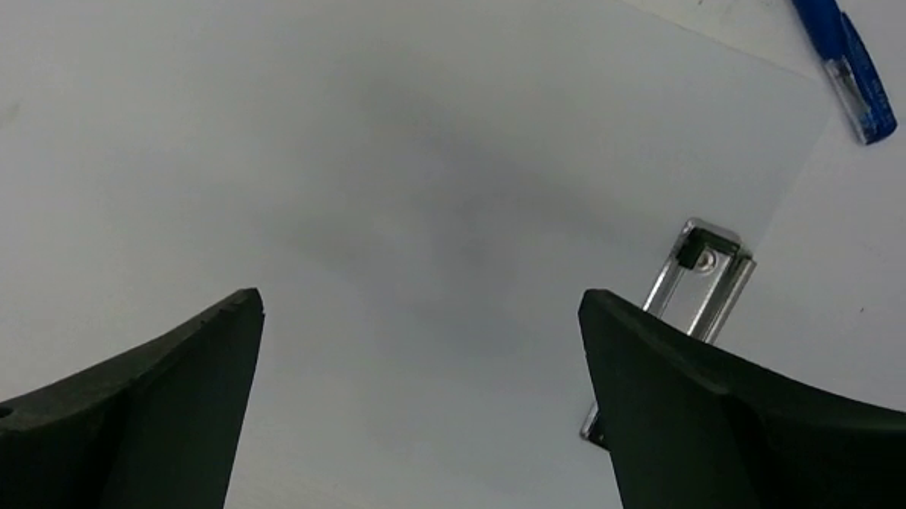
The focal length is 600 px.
Is less or more of the metal clip found on the photo's left half than on its right half?
[1] less
[2] more
1

On a centred gripper, which side is a bumper pad against the metal clip least needed, left or right?
[1] left
[2] right
1

